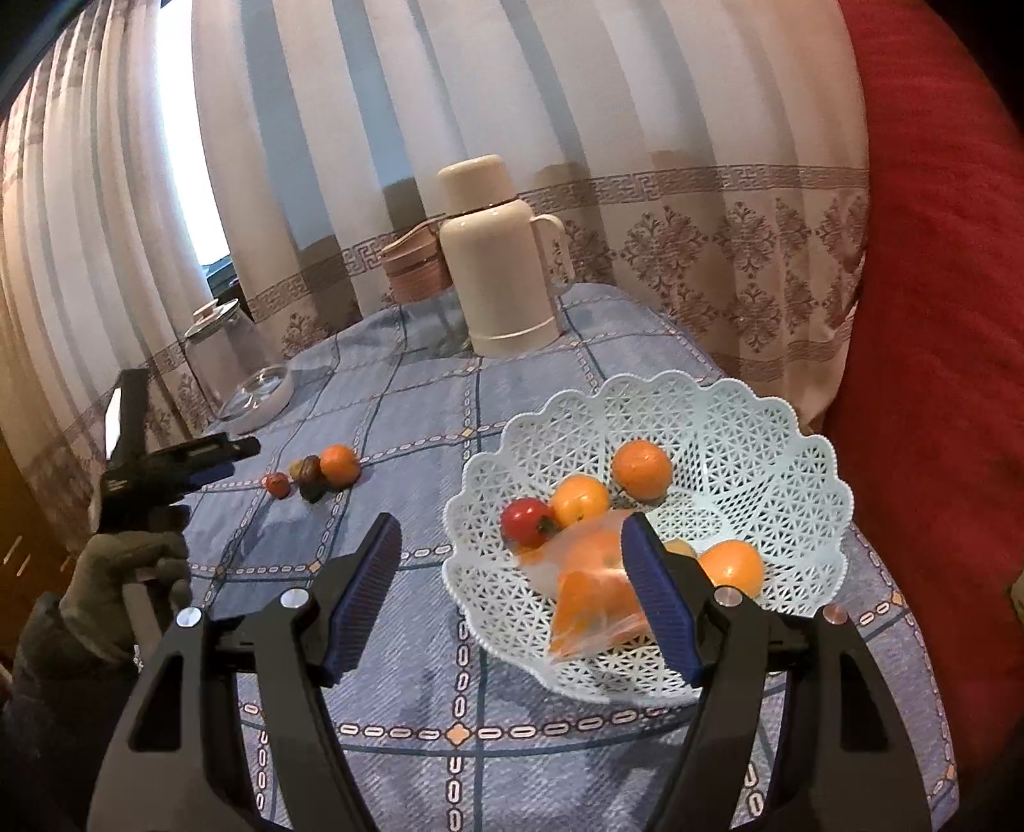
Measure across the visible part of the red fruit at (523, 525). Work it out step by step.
Physical size ≈ 3.1 cm
Edges: (508, 541), (546, 503)
Size in the image = √((546 - 508)² + (541 - 503)²) = 54 px
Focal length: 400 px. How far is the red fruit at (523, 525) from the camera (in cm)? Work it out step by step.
Depth = focal length · physical size / size in the image = 400 · 3.1 / 54 = 23.0 cm
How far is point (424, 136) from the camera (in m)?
0.506
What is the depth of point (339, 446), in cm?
34.7
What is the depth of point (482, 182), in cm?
38.9
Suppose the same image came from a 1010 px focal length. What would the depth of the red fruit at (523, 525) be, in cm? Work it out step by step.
Depth = focal length · physical size / size in the image = 1010 · 3.1 / 54 = 58.0 cm
